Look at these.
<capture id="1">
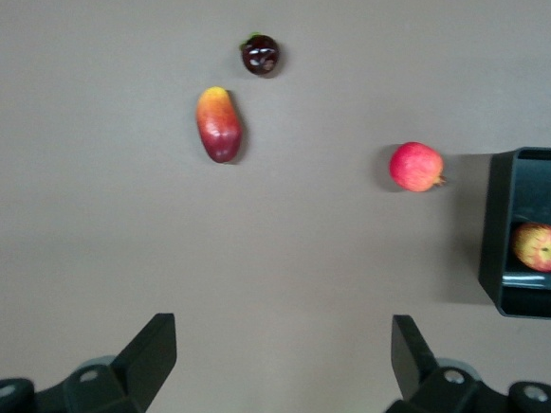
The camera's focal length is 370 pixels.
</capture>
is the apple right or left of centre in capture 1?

right

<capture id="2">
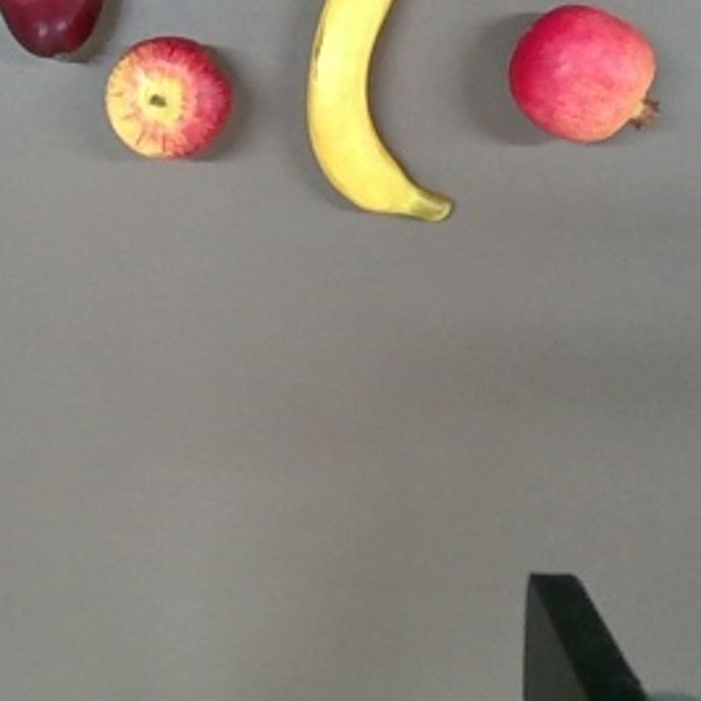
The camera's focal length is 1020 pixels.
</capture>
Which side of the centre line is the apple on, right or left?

left

